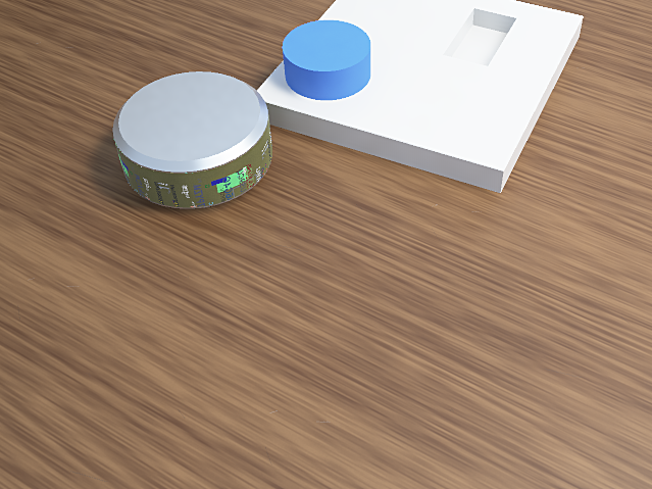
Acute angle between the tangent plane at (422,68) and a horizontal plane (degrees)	0
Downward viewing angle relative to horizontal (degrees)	48
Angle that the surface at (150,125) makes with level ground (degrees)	0
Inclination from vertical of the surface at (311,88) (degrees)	0
